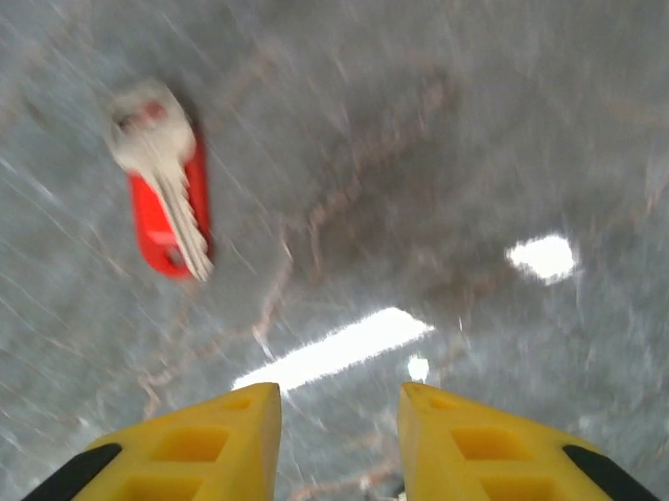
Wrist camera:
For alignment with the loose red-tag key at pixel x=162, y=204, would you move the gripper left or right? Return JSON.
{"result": "left"}
